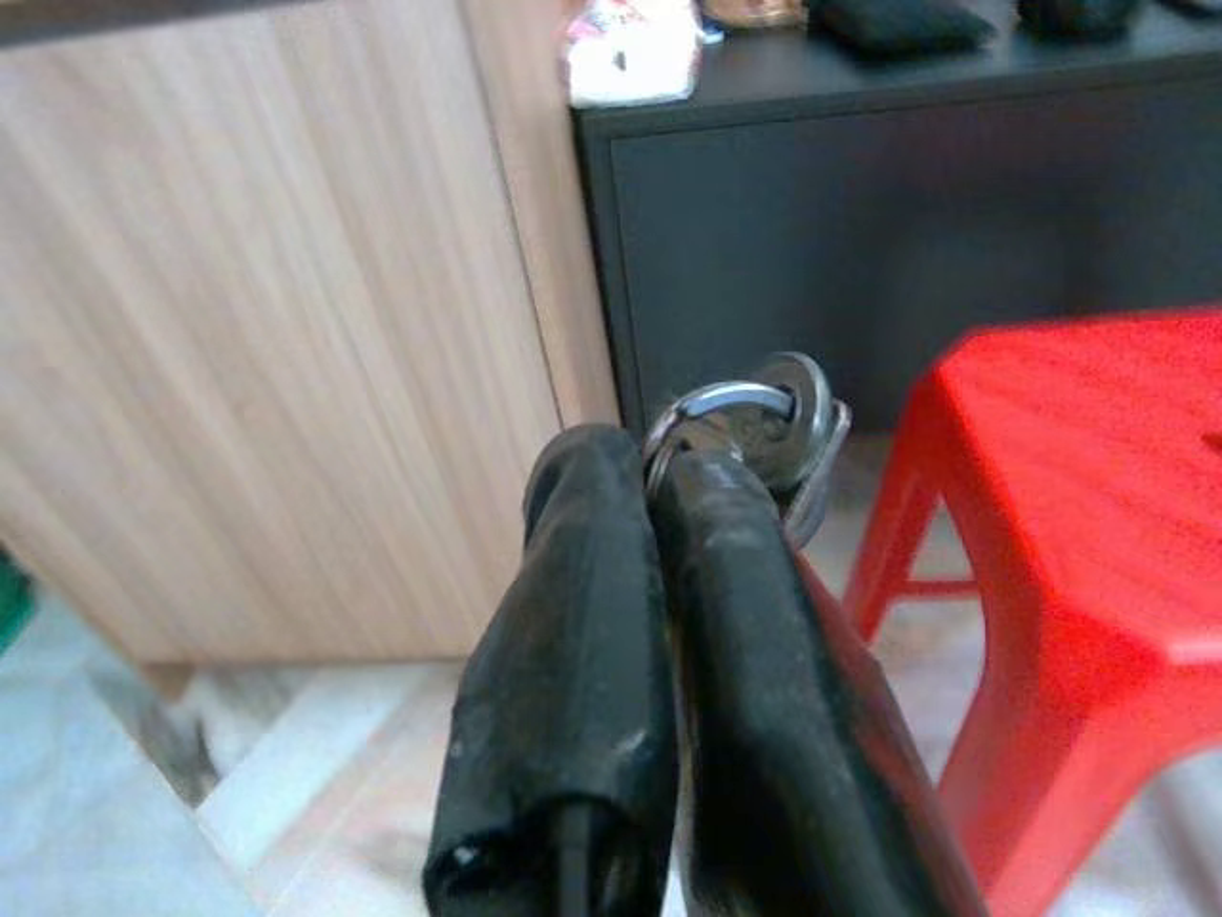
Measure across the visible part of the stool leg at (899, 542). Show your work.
Physical size ≈ 4.3 cm
Endpoints: (866, 531), (917, 548)
Size in pixels = √((917 − 866)² + (548 − 531)²) = 54 px
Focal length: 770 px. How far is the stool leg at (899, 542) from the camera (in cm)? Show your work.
Distance from the camera = focal length × physical size ÷ size in pixels = 770 × 4.3 ÷ 54 = 61.3 cm
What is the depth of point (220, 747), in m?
0.868
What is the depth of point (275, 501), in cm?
66.5
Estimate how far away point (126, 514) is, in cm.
69.5
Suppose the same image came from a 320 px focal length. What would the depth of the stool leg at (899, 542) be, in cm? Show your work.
Distance from the camera = focal length × physical size ÷ size in pixels = 320 × 4.3 ÷ 54 = 25.5 cm
